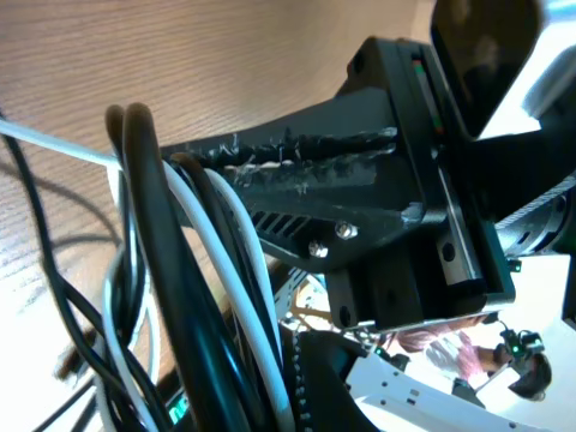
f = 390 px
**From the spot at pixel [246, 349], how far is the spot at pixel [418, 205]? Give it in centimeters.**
6.9

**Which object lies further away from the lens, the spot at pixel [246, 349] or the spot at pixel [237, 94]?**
spot at pixel [237, 94]

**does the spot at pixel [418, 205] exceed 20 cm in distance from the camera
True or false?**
false

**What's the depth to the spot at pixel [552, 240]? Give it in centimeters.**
16.6

